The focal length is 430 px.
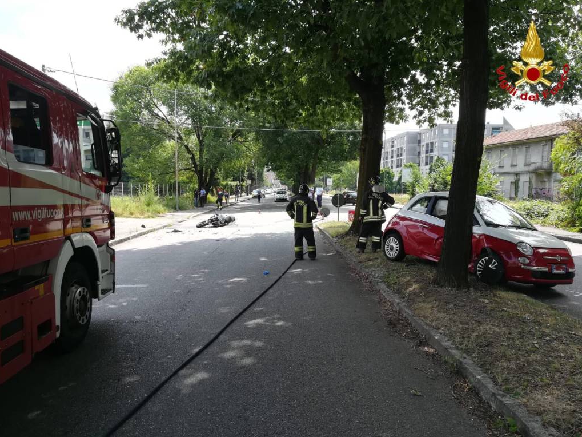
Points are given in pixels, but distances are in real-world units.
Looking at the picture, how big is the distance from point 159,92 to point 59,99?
35.1 metres

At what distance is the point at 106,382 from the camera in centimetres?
372

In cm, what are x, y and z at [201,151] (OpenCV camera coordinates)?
(-787, -584, 3774)

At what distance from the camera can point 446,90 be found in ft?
52.7

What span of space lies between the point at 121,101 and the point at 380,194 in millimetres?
34227

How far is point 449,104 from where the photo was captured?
16.9 m

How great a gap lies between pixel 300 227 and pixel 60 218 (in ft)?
23.1

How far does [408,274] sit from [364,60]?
6051 millimetres

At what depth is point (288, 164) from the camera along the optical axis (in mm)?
43274

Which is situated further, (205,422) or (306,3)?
(306,3)

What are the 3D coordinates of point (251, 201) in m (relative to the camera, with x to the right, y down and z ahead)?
(-5.16, -2.21, 56.34)

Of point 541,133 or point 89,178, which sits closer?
point 89,178

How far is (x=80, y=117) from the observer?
4.68 m

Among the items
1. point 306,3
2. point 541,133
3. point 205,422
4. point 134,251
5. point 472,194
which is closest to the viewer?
point 205,422

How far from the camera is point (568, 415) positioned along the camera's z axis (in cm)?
298

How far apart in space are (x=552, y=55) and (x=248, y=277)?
1032cm

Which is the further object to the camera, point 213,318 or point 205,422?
point 213,318

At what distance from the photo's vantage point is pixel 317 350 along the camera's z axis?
14.9ft

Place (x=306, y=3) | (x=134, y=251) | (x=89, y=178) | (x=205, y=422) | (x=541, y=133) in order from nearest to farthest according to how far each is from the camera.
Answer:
(x=205, y=422) → (x=89, y=178) → (x=306, y=3) → (x=134, y=251) → (x=541, y=133)

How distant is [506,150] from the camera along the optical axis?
43380 mm

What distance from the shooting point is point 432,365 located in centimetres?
425

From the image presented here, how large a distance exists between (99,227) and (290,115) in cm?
1166

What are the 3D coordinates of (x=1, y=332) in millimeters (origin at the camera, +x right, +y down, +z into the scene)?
(-1987, 783, 2959)
